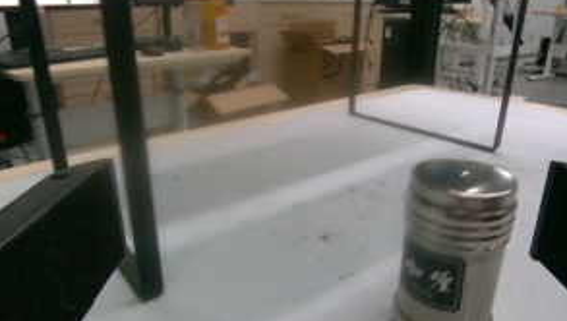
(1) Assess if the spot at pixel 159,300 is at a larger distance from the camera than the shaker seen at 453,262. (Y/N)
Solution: Y
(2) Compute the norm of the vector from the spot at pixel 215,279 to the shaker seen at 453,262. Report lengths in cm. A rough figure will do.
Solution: 13 cm
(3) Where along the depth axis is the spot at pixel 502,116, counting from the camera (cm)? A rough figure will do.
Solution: 41 cm
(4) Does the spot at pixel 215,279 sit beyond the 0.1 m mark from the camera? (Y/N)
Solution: Y
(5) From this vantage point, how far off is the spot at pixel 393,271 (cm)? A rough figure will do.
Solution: 24 cm
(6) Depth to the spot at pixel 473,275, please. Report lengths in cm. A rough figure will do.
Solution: 16 cm
